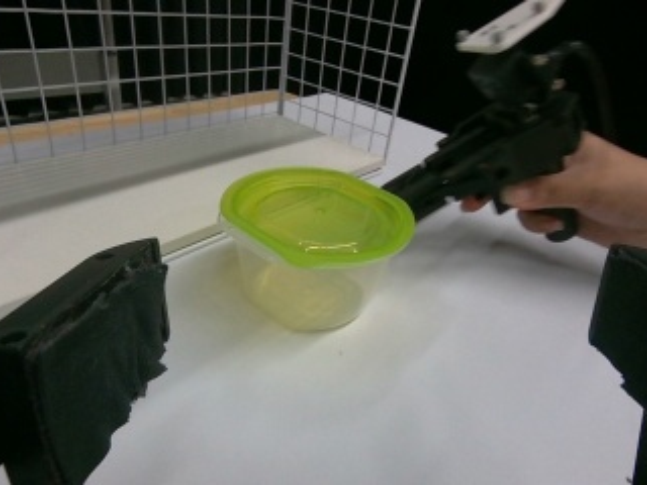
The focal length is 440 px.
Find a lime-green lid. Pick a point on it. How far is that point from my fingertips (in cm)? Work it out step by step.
Where the fingertips would meet: pixel (375, 271), depth ~ 11.4 cm
Lime-green lid: pixel (326, 219), depth ~ 26.7 cm
Forward = object depth - fingertip depth = 26.7 - 11.4 = 15.3 cm
Right of the fingertips ~ -1.6 cm
Down from the fingertips ~ -2.2 cm
Distance = sqrt(forward**2 + right**2 + down**2) = sqrt(15.3**2 + (-1.6)**2 + (-2.2)**2) = 15.5 cm
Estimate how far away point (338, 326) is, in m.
0.257
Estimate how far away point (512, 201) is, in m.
0.288
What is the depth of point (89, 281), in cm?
7.0
